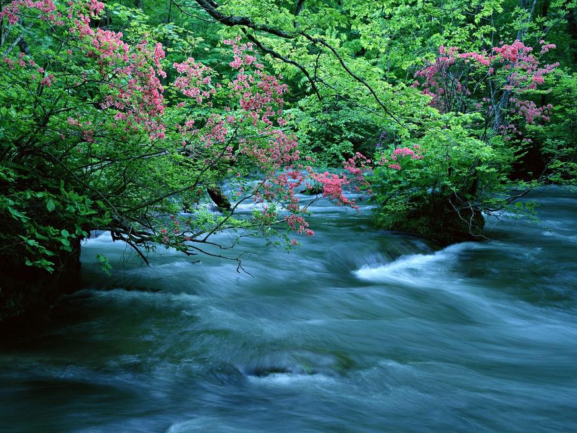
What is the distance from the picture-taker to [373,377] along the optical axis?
4239mm

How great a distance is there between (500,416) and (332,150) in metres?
7.07

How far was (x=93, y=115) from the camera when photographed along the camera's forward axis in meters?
4.62

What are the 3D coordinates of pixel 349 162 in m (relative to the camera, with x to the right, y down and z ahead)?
(0.94, -0.83, 7.26)

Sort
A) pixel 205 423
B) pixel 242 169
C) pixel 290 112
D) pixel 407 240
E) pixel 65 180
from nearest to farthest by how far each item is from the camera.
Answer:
pixel 205 423
pixel 65 180
pixel 242 169
pixel 290 112
pixel 407 240

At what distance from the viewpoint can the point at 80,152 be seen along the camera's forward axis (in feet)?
15.9

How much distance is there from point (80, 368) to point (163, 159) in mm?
2396

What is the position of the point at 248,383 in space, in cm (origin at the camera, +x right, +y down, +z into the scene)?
(-34, 141, 399)

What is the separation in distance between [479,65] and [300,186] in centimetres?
851

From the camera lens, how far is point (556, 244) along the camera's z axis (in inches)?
422

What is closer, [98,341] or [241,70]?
[98,341]

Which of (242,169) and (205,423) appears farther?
(242,169)

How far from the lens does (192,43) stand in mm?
5627

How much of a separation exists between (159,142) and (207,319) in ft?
6.51

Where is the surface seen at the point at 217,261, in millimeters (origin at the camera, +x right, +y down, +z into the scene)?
(-1167, 748, 7755)

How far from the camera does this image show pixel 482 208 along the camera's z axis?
10.7 metres

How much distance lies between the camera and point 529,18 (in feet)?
41.6

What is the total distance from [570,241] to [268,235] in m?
8.58

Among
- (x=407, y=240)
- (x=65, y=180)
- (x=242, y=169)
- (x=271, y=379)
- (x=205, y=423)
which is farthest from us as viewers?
(x=407, y=240)

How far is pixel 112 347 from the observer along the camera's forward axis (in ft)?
14.6

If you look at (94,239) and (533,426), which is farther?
(94,239)

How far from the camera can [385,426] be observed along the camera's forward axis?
3452 mm

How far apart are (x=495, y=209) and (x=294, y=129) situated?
15.7 feet
